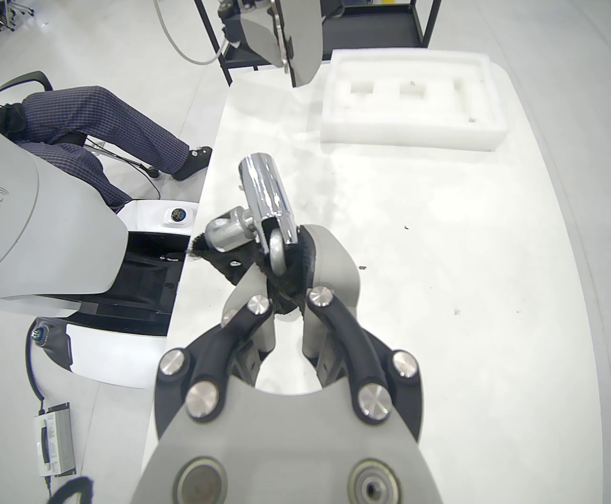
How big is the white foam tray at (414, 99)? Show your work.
Physical size ≈ 31.0 cm
Edge pixels: (324, 93), (504, 103)
Apparent size = √((504 - 324)² + (103 - 93)²) = 180 px
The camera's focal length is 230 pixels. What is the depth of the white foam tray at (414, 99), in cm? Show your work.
Depth = focal length × physical size / apparent size = 230 × 31.0 / 180 = 39.6 cm
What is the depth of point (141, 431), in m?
0.848
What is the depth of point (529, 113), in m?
1.052
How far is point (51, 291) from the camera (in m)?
0.309
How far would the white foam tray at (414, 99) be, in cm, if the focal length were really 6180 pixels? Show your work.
Depth = focal length × physical size / apparent size = 6180 × 31.0 / 180 = 1064.3 cm
